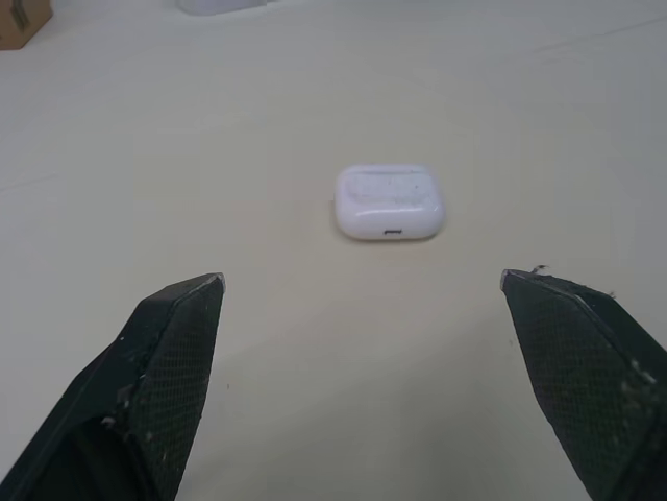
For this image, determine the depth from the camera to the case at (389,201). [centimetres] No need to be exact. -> 20 cm
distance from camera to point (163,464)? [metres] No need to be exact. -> 0.06 m
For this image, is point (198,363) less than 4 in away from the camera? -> yes
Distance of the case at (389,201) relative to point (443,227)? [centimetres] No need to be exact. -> 3 cm
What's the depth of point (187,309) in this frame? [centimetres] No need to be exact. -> 8 cm
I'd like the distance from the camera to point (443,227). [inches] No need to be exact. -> 8 in
